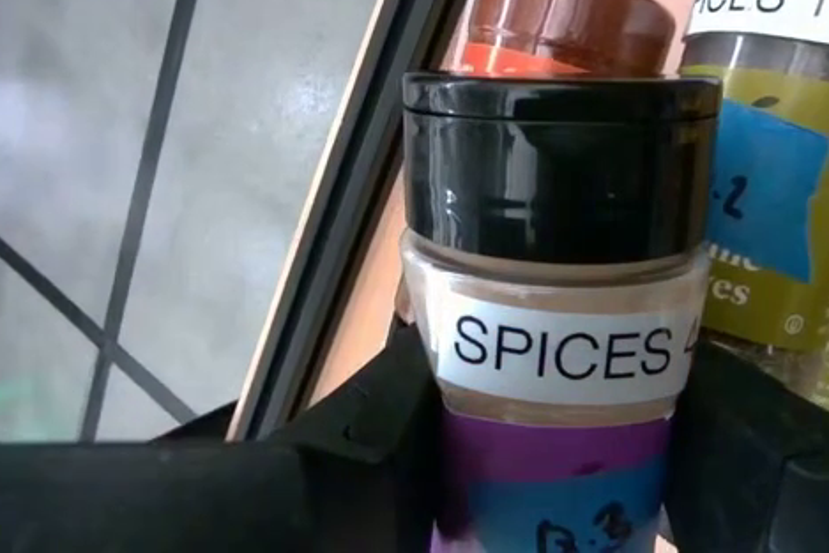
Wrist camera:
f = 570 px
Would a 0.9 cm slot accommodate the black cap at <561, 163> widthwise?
No.

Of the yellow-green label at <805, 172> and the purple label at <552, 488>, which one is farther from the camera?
The yellow-green label.

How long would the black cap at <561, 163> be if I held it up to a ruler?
3.7 cm.

